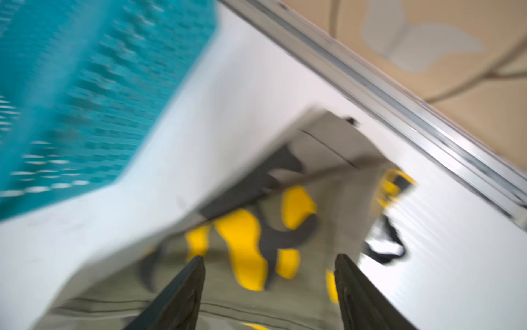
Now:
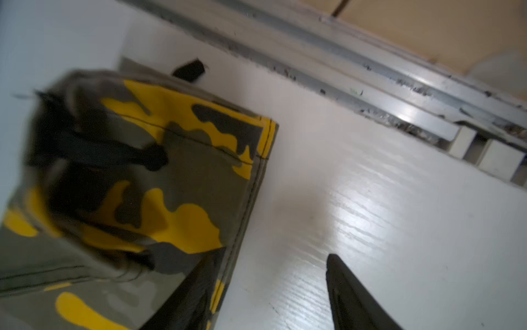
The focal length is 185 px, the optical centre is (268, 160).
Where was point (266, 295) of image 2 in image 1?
hidden
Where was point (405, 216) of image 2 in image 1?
[479, 259]
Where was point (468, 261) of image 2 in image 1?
[524, 307]
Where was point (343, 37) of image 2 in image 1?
[431, 117]
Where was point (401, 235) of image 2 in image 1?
[474, 273]
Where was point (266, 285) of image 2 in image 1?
hidden
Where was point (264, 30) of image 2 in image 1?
[371, 96]
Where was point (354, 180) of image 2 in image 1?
[443, 223]
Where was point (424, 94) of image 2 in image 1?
[488, 174]
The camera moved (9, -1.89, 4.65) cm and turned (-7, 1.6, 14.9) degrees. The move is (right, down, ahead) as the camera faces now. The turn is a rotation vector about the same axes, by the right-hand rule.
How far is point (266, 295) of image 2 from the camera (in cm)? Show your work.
Match in image 1: hidden, so can't triangulate
Depth ≈ 11.3 cm
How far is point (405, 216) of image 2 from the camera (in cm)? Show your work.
Match in image 1: (479, 259)
Lens distortion: small, but non-square pixels can throw off triangulation
Depth ≈ 10.2 cm
